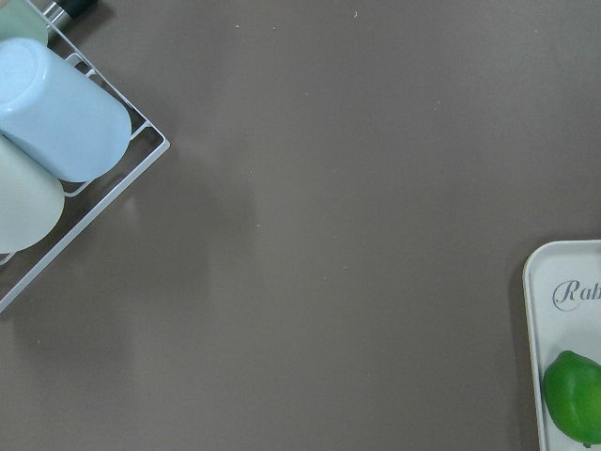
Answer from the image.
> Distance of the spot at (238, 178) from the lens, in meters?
roughly 0.402 metres
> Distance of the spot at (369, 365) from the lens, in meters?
roughly 0.376 metres
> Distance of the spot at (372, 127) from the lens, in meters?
roughly 0.409 metres
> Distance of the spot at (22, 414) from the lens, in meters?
roughly 0.372 metres
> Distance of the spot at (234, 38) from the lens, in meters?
roughly 0.423 metres
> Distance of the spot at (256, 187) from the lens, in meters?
roughly 0.401 metres
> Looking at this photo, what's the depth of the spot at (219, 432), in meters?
roughly 0.369 metres
